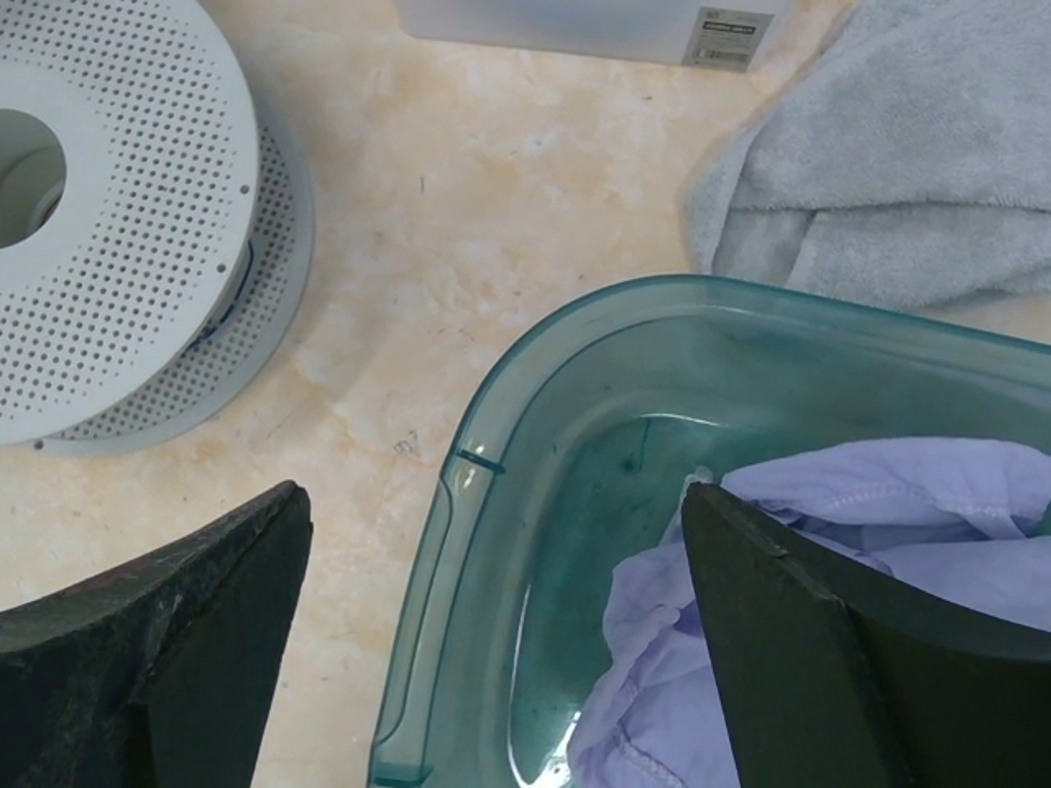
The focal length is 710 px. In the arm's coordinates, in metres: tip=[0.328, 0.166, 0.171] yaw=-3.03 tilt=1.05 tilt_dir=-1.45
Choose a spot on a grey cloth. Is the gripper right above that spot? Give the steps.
Grey cloth: at (966, 164)
Spot straight below the gripper: (507, 508)
Gap right in the image ≈ 0.175 m
Gap up in the image ≈ 0.130 m
Image right, in the arm's axes = (cos(yaw), sin(yaw)) = (cos(-3.03), sin(-3.03)) = (-0.994, -0.111)
Image up, in the arm's axes = (-sin(yaw), cos(yaw)) = (0.111, -0.994)
Move = gap right * image right + gap up * image up = 0.175 * (-0.994, -0.111) + 0.130 * (0.111, -0.994) = (-0.160, -0.149) m
Target = tip + move = (0.328, 0.166) + (-0.160, -0.149) = (0.168, 0.017) m
Length of the move = sqrt((-0.160)^2 + (-0.149)^2) = 0.219 m
Lined up (within 0.02 m)? 0.219 >= 0.02, so no
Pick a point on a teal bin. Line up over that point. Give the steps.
Teal bin: at (685, 373)
Spot straight below the gripper: (507, 508)
Gap right in the image ≈ 0.071 m
Gap up in the image ≈ 0.055 m
Image right, in the arm's axes = (cos(yaw), sin(yaw)) = (cos(-3.03), sin(-3.03)) = (-0.994, -0.111)
Image up, in the arm's axes = (-sin(yaw), cos(yaw)) = (0.111, -0.994)
Move = gap right * image right + gap up * image up = 0.071 * (-0.994, -0.111) + 0.055 * (0.111, -0.994) = (-0.064, -0.063) m
Target = tip + move = (0.328, 0.166) + (-0.064, -0.063) = (0.264, 0.103) m
Length of the move = sqrt((-0.064)^2 + (-0.063)^2) = 0.090 m
Already lined up (within 0.02 m)? 0.090 >= 0.02, so no
